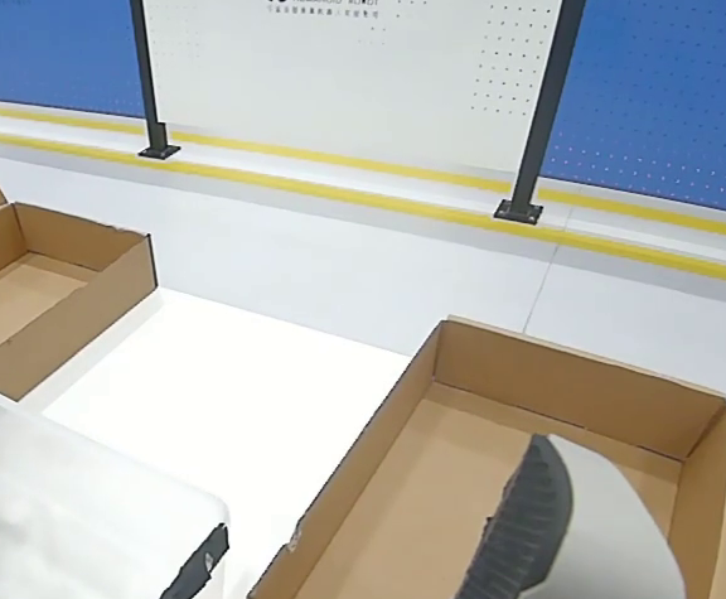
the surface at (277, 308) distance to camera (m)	1.64
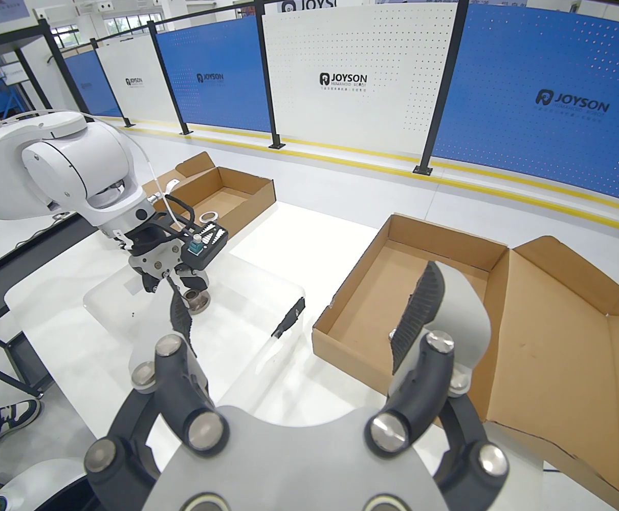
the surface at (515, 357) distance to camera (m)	0.30
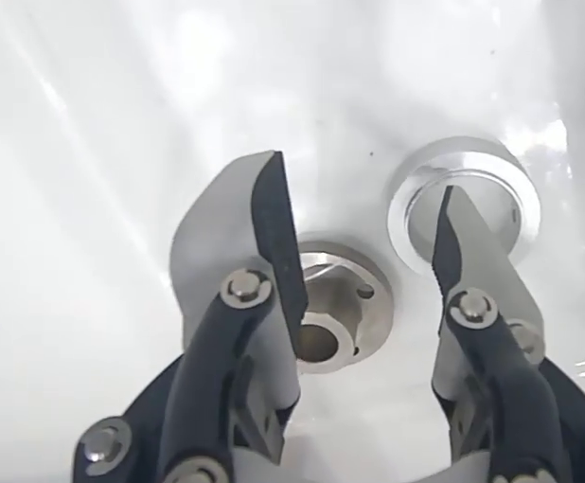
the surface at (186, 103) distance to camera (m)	0.15
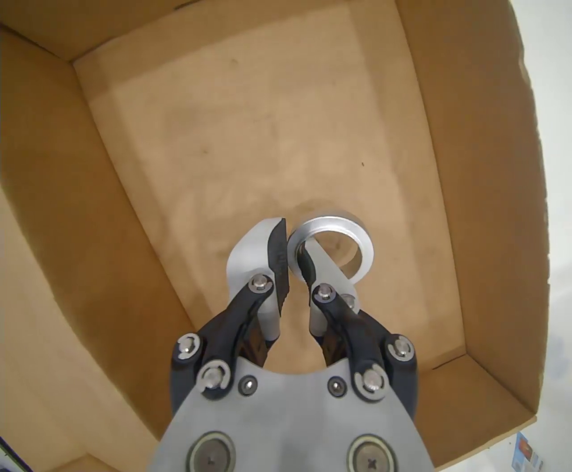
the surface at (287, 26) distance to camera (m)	0.12
